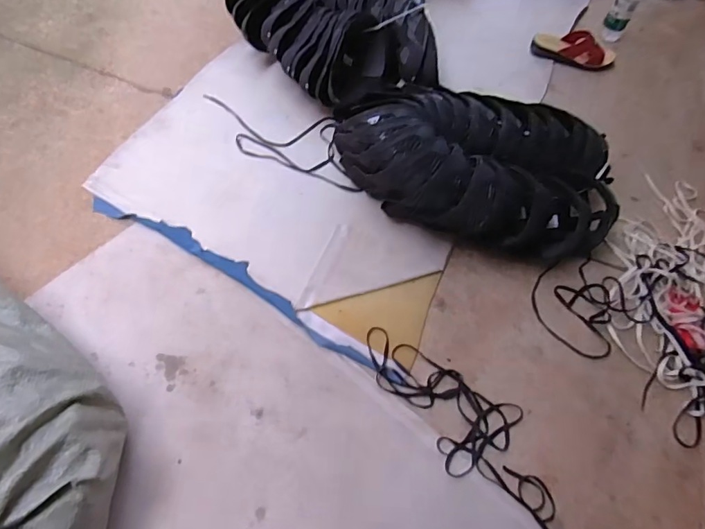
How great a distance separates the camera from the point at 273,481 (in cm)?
74.9

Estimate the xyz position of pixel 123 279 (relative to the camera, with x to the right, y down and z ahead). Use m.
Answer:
(-0.439, 0.027, 0.893)

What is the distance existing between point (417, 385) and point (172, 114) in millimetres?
842

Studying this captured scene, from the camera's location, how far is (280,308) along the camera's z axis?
2.914 ft

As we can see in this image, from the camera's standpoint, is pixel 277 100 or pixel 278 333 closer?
pixel 278 333

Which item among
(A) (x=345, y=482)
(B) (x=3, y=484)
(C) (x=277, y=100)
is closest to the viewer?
(B) (x=3, y=484)

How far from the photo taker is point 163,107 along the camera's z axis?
113.0 centimetres

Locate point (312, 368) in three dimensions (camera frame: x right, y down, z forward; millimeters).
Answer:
(-71, 181, 835)

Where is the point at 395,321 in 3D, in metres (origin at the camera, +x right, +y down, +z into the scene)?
(0.079, 0.107, 0.911)

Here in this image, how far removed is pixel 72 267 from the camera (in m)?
0.905

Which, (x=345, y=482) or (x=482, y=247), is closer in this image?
(x=345, y=482)

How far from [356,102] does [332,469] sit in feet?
2.558

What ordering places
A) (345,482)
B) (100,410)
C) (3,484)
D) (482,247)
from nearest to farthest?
(3,484) → (100,410) → (345,482) → (482,247)

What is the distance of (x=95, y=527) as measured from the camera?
61.4 cm

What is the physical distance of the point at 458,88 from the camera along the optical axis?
4.286ft

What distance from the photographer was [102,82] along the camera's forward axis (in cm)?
118.5

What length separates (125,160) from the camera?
1.044 meters

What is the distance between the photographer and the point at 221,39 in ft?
4.250

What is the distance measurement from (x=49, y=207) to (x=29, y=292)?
8.35 inches

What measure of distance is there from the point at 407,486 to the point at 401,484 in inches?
0.42

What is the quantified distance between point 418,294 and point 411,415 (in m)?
0.240

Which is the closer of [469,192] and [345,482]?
[345,482]

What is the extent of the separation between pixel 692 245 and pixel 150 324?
1185 millimetres
